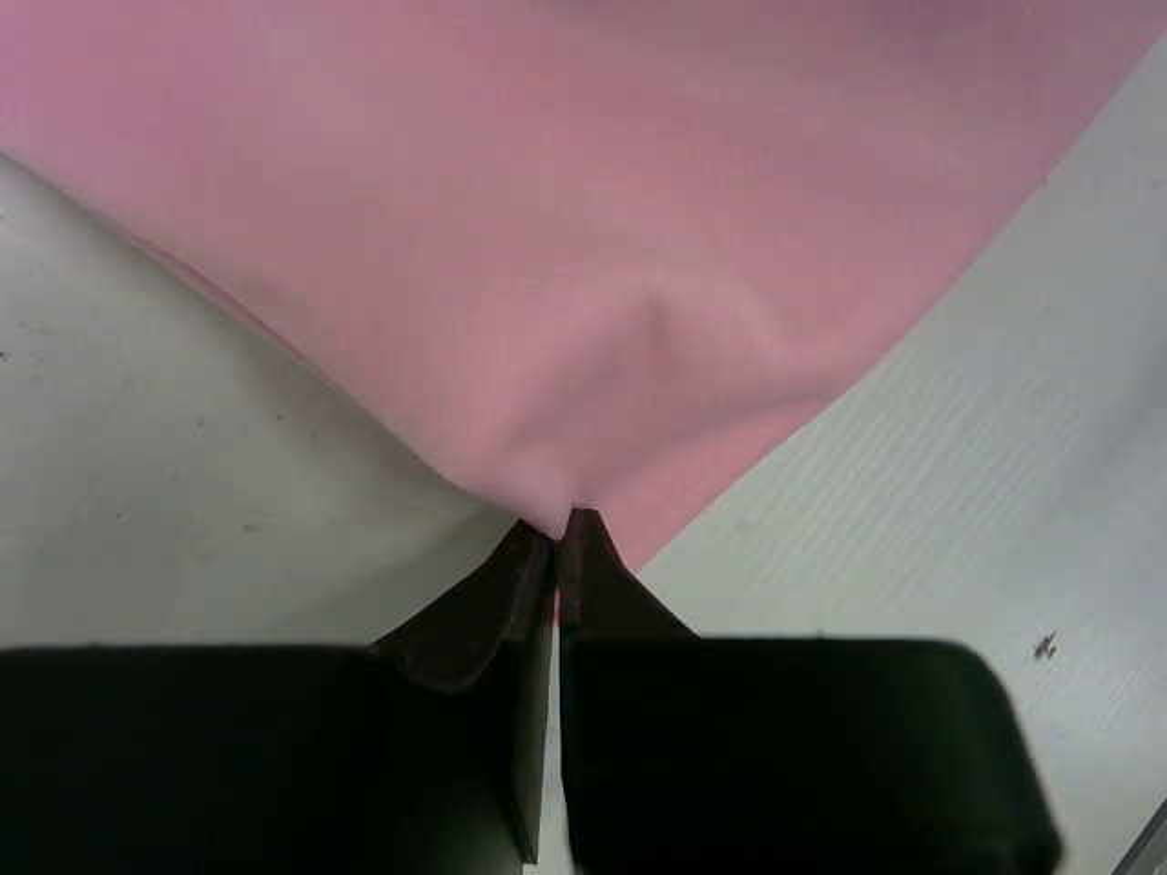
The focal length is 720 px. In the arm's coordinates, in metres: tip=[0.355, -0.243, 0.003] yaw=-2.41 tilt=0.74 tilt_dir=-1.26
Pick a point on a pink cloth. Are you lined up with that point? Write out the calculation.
Pink cloth: pixel (593, 241)
Spot straight below the gripper: (556, 521)
Offset right in the picture ≈ 0.005 m
Offset up in the picture ≈ 0.056 m
Picture right, in the arm's axes = (cos(yaw), sin(yaw)) = (cos(-2.41), sin(-2.41)) = (-0.744, -0.668)
Picture up, in the arm's axes = (-sin(yaw), cos(yaw)) = (0.668, -0.744)
Move = offset right × picture right + offset up × picture up = 0.005 × (-0.744, -0.668) + 0.056 × (0.668, -0.744) = (0.034, -0.045) m
Goal = tip + move = (0.355, -0.243) + (0.034, -0.045) = (0.389, -0.288) m
Distance to move = √(0.034² + (-0.045)²) = 0.056 m
Lined up (within 0.02 m)? 0.056 ≥ 0.02, so no
